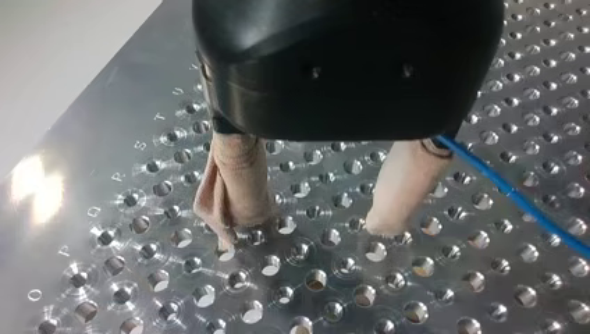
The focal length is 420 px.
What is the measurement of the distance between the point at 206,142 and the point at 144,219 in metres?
0.05

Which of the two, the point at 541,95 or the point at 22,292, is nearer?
the point at 22,292

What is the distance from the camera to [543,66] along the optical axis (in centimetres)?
24.6

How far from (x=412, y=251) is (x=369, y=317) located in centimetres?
3.5

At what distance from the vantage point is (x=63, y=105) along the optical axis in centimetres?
22.9

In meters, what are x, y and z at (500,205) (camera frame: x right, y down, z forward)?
(0.091, 0.011, 0.193)

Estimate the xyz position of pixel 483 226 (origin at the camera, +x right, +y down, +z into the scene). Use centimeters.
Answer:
(8.1, 2.0, 18.7)

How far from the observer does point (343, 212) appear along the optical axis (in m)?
0.19

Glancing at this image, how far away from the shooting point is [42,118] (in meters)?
0.22

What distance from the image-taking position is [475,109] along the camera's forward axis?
227 millimetres

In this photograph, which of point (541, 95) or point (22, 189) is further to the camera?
point (541, 95)

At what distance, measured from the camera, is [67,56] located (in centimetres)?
25.2

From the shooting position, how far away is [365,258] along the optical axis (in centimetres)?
17.8

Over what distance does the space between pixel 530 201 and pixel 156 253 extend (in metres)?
0.17

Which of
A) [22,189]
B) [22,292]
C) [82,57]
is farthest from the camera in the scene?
[82,57]

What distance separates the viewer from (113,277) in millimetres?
172

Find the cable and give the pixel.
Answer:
[516,202]

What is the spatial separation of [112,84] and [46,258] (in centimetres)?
10.4
